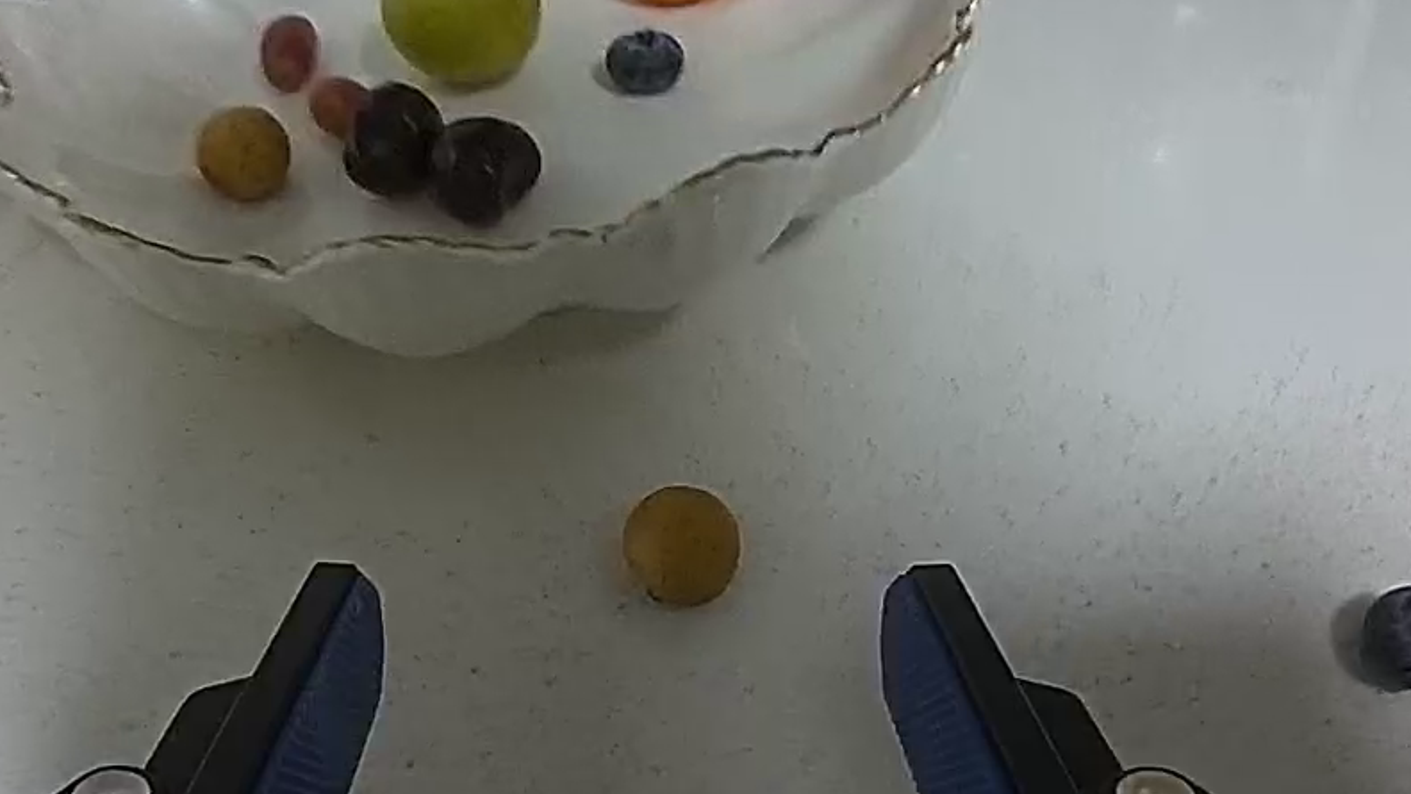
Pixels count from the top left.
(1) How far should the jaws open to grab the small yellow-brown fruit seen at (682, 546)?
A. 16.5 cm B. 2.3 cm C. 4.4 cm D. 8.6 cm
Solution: B
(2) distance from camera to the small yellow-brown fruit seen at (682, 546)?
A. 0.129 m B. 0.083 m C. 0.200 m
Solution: C
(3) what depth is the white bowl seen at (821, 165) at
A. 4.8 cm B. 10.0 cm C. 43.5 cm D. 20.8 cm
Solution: D
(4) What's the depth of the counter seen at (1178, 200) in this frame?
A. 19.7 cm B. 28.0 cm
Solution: B
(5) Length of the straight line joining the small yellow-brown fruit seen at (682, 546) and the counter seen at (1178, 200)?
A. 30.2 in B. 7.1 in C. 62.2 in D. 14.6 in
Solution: B
